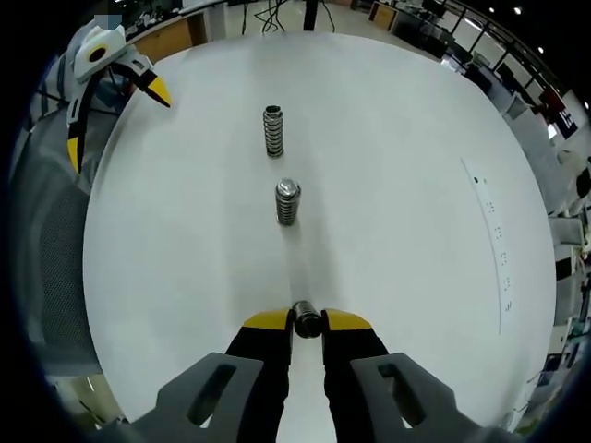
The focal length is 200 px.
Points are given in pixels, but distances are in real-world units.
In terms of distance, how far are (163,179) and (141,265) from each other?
93mm

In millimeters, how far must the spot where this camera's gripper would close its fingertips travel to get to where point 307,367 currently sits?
56

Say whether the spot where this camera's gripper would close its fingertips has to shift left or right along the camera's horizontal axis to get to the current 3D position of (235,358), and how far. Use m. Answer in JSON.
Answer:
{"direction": "left", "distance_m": 0.029}

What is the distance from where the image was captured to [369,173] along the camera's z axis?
0.188m

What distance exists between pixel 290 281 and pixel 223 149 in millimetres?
148

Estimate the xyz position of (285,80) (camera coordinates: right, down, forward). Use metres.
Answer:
(-0.026, -0.210, 0.225)

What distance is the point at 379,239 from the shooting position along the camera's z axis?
0.553 feet

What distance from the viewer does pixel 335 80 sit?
9.27 inches

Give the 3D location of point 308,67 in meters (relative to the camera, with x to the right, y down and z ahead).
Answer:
(0.009, -0.259, 0.243)

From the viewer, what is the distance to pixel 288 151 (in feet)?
0.612

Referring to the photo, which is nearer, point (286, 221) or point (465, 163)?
point (286, 221)

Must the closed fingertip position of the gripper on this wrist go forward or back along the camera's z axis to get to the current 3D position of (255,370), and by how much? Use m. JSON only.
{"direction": "back", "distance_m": 0.075}

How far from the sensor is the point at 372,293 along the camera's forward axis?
6.08 inches

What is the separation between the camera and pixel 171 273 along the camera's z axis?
0.467 ft

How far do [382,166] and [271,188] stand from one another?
0.120 metres

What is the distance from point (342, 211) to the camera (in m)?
0.173

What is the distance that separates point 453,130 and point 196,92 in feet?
1.416

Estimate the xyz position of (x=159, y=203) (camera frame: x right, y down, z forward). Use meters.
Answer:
(-0.147, -0.023, 0.159)

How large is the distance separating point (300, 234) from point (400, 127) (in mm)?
200

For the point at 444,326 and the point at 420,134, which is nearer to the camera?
the point at 444,326

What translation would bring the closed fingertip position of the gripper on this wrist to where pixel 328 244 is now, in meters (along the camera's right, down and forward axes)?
(0.017, -0.047, 0.038)

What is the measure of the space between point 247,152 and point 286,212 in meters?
0.092

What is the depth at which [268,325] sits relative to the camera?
0.088m

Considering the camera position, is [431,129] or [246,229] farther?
[431,129]

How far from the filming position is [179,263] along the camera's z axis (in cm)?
14.6
